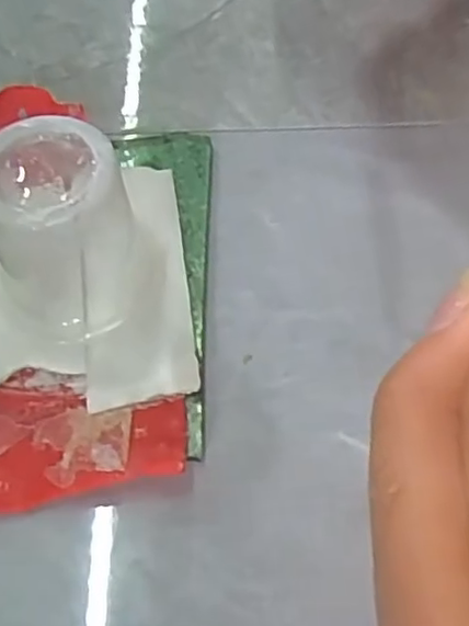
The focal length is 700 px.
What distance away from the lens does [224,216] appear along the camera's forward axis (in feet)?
0.57

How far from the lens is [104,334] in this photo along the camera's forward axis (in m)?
0.15

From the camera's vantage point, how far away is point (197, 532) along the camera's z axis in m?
0.14

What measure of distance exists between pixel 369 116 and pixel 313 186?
0.093 feet

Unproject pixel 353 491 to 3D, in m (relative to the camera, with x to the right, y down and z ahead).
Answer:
(0.024, 0.036, 0.140)

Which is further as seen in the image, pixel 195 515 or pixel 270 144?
pixel 270 144

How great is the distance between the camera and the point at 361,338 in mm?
158

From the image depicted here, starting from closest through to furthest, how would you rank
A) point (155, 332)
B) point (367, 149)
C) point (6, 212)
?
point (6, 212)
point (155, 332)
point (367, 149)

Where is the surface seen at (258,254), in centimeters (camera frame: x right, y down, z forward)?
(0.6, -1.4, 16.8)

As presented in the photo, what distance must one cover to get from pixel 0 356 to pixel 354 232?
0.09 m

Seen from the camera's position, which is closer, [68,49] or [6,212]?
[6,212]

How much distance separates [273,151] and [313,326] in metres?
0.05

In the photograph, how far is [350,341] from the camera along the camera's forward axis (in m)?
0.16

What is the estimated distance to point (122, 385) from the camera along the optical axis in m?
0.14

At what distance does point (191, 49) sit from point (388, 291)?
0.09 m

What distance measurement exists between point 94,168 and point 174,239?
3.8 centimetres

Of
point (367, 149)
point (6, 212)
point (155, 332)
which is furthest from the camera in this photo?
point (367, 149)

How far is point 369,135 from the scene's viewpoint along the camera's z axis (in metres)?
0.19

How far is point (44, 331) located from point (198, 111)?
3.12 inches

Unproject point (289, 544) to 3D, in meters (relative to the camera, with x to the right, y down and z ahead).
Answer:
(0.011, 0.045, 0.135)

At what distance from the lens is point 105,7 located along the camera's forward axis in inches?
8.36

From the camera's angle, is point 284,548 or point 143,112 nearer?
point 284,548

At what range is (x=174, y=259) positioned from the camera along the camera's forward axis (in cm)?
16.0
